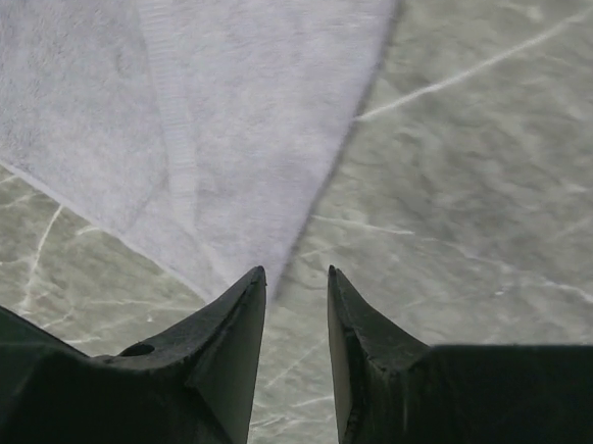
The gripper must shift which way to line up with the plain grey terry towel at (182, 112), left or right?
Looks like left.
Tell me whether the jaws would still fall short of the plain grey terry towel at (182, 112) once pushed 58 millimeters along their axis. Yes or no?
yes
